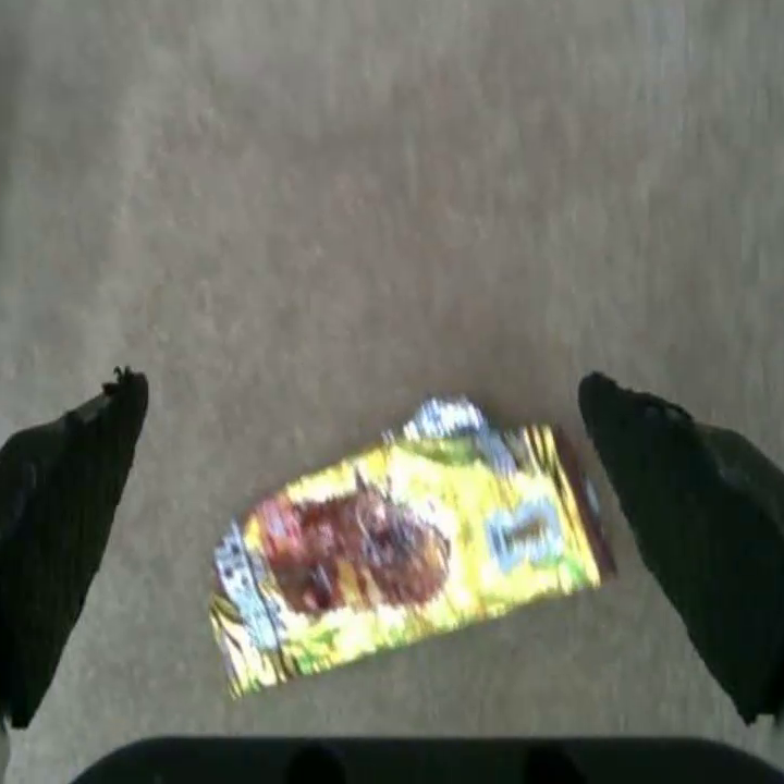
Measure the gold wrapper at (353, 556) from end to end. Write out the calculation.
Real size ≈ 18.9 cm
Endpoints: (211, 601), (581, 486)
Apparent size = √((581 − 211)² + (601 − 486)²) = 387 px
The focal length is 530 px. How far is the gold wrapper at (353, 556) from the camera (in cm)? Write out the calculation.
Distance = focal length × real size ÷ apparent size = 530 × 18.9 ÷ 387 = 25.9 cm
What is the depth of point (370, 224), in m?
0.283
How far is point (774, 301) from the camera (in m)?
0.207
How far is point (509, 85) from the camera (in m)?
0.255
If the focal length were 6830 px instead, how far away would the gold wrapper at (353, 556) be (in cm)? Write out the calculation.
Distance = focal length × real size ÷ apparent size = 6830 × 18.9 ÷ 387 = 333.6 cm
